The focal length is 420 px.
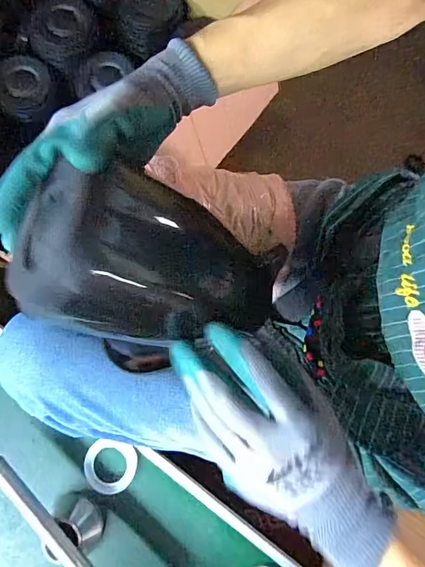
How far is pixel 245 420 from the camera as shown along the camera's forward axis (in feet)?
0.971

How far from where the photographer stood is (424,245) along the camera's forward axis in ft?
1.046

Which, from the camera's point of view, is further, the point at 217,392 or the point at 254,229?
the point at 254,229

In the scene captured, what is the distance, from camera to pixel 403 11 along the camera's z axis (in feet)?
1.099

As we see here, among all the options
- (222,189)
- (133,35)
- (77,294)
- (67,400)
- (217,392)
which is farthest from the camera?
(133,35)

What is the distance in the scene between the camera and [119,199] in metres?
0.274

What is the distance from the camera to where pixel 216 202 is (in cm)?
43.5

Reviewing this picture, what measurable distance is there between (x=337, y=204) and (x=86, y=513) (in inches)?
16.91

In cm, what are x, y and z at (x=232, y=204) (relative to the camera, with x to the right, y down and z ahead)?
(2.0, -8.5, 44.4)

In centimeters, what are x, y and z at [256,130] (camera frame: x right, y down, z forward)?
(7.8, -28.0, 75.3)

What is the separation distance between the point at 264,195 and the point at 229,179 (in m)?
0.043

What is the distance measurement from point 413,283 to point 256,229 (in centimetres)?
16.5

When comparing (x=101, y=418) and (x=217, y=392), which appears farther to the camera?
(x=101, y=418)

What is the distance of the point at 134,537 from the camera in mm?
482

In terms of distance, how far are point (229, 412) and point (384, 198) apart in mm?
286

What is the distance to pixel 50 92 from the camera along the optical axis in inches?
30.27

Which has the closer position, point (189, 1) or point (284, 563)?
point (284, 563)

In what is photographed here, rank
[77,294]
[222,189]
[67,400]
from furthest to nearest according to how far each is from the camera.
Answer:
[222,189]
[67,400]
[77,294]

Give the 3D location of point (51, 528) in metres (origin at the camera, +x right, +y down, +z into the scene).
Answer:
(-0.158, 0.236, 0.415)

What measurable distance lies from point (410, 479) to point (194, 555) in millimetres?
243

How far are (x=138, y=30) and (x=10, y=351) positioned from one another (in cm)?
69.4

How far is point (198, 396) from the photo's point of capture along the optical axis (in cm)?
31.0

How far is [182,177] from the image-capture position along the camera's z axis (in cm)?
42.8
